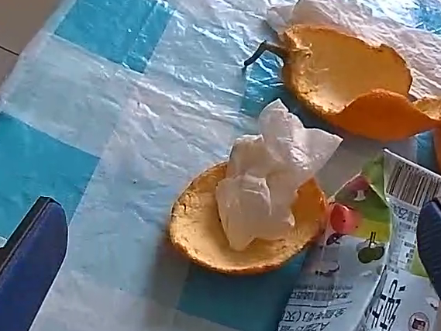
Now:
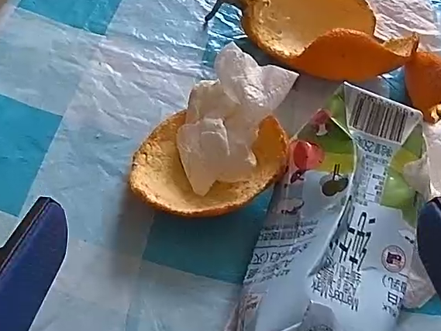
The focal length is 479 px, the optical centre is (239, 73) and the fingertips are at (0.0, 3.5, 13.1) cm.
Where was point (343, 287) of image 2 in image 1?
out of view
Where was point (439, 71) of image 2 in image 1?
out of view
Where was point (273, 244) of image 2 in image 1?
[306, 304]
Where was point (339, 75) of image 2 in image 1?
[374, 135]
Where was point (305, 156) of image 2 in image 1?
[342, 220]
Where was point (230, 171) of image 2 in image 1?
[269, 230]
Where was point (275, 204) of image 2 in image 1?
[309, 263]
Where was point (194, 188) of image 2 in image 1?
[231, 243]
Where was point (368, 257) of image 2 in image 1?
[396, 323]
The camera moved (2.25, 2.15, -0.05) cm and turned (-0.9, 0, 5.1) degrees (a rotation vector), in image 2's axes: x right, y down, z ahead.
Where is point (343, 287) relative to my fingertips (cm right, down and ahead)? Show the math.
In image 1: out of view, so can't triangulate
Depth by eye ≈ 15.1 cm
Right of the camera ≈ 3.6 cm
Down from the camera ≈ 7.4 cm
From the fingertips = (right, down, depth) − fingertips = (3.6, 7.4, 15.1) − (0.0, 3.5, 13.1) = (3.6, 3.9, 2.0) cm
Between the fingers? no
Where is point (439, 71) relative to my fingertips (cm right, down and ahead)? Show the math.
In image 1: out of view, so can't triangulate
Depth by eye ≈ 24.0 cm
Right of the camera ≈ 10.7 cm
Down from the camera ≈ -0.1 cm
From the fingertips = (right, down, depth) − fingertips = (10.7, -0.1, 24.0) − (0.0, 3.5, 13.1) = (10.7, -3.6, 10.9) cm
Between the fingers? no
